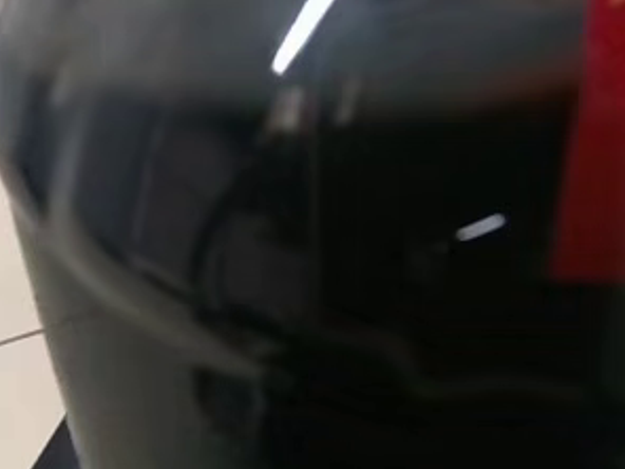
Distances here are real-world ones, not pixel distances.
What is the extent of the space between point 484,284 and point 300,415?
0.76 inches

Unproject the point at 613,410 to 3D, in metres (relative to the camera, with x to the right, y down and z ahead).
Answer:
(0.027, 0.016, 0.081)

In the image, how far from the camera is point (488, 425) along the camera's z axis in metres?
0.072

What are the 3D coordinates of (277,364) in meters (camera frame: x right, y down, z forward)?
(-0.003, 0.012, 0.076)

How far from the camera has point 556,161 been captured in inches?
2.99

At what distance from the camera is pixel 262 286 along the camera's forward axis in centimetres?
7.9

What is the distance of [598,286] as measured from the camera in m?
0.077

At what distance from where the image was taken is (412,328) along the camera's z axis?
7.4 cm

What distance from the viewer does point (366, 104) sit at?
7.9cm

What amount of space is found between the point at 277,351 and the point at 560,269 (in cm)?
2.5

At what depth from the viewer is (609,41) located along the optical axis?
0.088 metres

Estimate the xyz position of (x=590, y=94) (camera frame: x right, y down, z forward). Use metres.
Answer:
(0.024, -0.012, 0.080)

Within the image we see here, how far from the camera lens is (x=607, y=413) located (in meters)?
0.081

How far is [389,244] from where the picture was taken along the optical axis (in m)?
0.075
